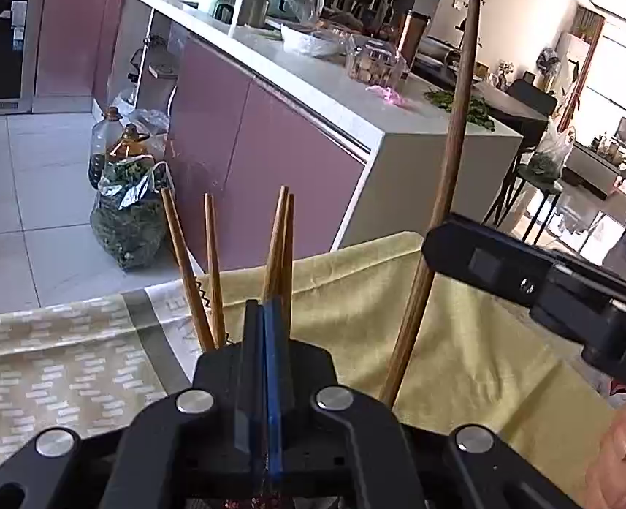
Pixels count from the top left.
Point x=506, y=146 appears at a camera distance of 108 cm.
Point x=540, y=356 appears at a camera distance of 50 cm.
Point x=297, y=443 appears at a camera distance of 8 cm.
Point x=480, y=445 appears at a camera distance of 7 cm.
